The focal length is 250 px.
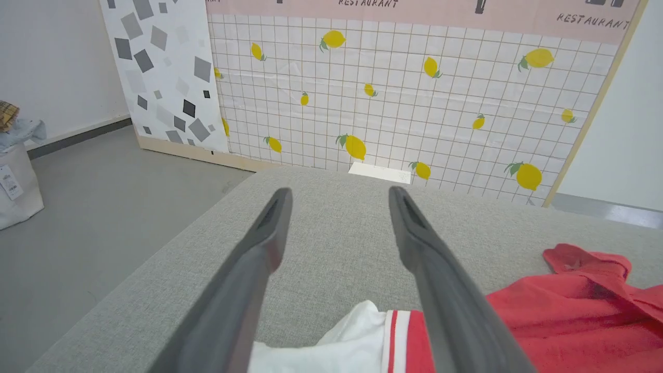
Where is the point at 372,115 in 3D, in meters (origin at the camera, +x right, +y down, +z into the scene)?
(0.151, -0.221, 0.907)

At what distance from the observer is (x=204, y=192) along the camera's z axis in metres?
1.041

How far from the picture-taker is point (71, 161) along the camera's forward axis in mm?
1227

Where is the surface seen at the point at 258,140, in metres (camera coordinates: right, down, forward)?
(-0.307, -0.158, 1.097)

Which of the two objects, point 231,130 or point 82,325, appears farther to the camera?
point 231,130

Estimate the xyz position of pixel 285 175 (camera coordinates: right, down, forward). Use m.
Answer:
(-0.083, -0.002, 0.474)

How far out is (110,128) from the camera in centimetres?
153.9

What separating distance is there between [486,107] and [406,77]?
0.268 meters

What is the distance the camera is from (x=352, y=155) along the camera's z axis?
100.5cm

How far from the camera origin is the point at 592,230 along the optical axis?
0.343 meters

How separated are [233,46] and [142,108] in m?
0.615

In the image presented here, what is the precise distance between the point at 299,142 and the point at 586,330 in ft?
3.125

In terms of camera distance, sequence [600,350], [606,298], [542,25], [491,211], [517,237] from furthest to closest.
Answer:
1. [542,25]
2. [491,211]
3. [517,237]
4. [606,298]
5. [600,350]

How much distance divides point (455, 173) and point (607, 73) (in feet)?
1.616

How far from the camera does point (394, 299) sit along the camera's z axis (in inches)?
9.15

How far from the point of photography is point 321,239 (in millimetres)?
303

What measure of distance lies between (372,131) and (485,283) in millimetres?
737

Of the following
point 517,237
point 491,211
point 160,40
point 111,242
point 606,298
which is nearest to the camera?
point 606,298

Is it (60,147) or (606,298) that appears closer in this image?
(606,298)

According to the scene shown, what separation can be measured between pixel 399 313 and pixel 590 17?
3.029ft

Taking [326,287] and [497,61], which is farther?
[497,61]

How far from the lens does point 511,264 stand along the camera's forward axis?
274 mm

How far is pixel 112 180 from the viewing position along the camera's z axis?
109.4 centimetres
